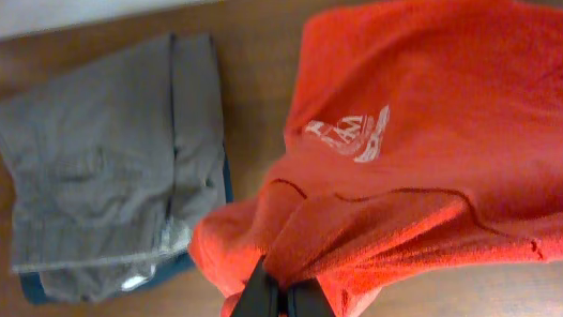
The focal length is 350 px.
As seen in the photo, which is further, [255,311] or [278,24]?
[278,24]

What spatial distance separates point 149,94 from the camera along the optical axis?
1.310ft

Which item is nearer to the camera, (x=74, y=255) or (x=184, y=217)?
(x=184, y=217)

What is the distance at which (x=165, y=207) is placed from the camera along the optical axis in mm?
382

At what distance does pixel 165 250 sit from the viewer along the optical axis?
14.66 inches

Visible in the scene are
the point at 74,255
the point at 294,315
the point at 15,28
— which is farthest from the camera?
the point at 15,28

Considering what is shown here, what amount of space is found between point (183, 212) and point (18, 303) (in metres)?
0.316

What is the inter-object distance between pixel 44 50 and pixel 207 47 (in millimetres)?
270

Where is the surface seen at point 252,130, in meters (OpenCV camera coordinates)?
(-0.037, -0.036, 0.444)

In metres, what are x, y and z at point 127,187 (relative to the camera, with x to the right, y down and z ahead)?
(-0.171, 0.033, 0.391)

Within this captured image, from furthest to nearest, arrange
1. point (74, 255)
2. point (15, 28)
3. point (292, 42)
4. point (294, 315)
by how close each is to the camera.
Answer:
1. point (15, 28)
2. point (292, 42)
3. point (74, 255)
4. point (294, 315)

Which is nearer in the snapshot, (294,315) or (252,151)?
(294,315)

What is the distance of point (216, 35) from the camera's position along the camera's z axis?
0.465m

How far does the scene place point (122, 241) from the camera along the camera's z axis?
1.254ft

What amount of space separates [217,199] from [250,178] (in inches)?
2.87

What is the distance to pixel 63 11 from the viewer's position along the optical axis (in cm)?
46.9

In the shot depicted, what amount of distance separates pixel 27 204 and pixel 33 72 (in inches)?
8.88

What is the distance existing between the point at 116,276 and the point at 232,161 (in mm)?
184

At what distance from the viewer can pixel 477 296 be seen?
1.247ft

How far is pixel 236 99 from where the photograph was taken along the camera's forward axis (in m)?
0.452

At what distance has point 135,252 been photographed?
373mm

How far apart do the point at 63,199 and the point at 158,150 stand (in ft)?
0.424

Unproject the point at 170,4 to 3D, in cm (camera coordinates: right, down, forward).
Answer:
(-15.4, -21.3, 47.7)
